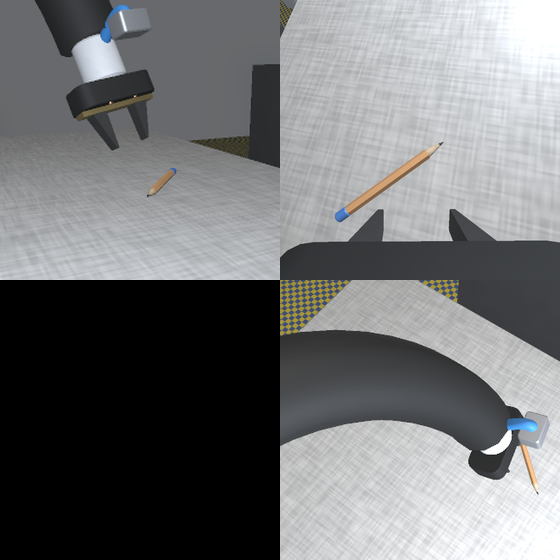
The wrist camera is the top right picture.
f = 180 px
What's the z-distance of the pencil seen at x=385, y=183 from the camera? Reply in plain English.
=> Close to 15.5 centimetres.
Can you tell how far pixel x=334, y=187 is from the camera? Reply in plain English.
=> It's 16.6 centimetres away.
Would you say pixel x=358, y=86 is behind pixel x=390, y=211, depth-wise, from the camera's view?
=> Yes
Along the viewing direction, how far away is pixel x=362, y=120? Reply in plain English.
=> The depth is 18.0 centimetres.
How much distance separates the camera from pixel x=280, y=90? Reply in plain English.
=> About 19.7 centimetres.
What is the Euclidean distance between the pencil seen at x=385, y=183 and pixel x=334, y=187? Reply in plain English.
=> They're about 5.3 centimetres apart.
